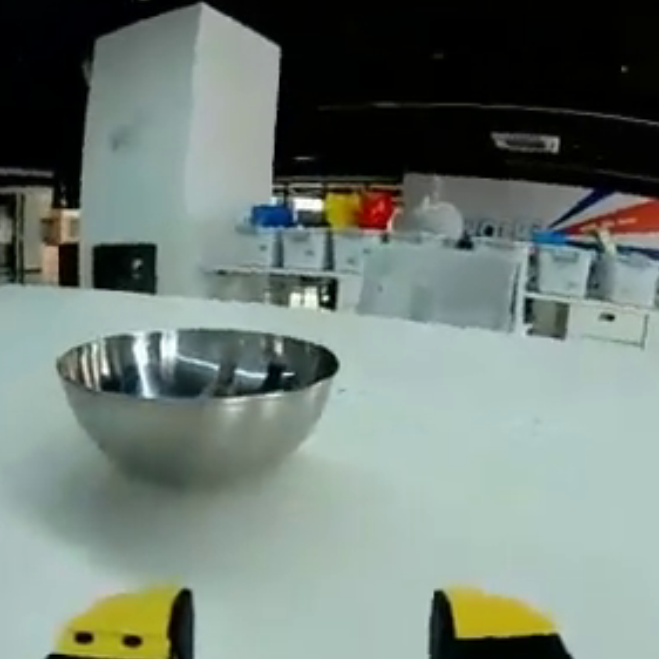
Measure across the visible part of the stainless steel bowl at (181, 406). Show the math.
True span ≈ 16.3 cm
Edges: (71, 406), (324, 406)
Span in pixels = 324 − 71 = 253 px
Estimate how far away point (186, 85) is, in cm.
266.4
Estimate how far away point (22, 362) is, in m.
0.647
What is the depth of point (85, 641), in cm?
7.4
